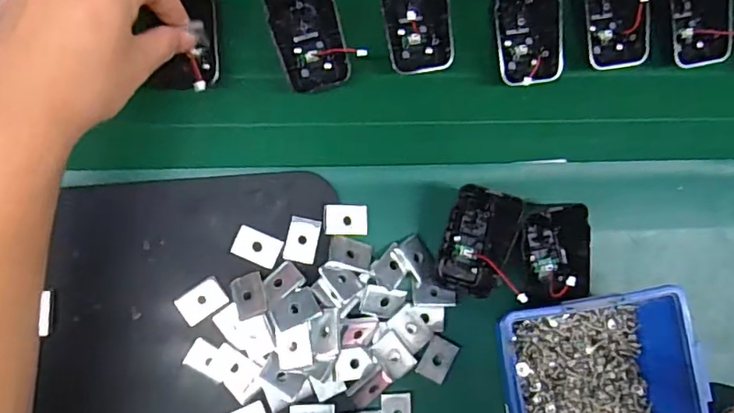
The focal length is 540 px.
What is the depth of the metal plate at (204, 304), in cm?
34.2
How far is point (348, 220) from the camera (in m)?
0.35
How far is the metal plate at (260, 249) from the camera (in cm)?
34.8
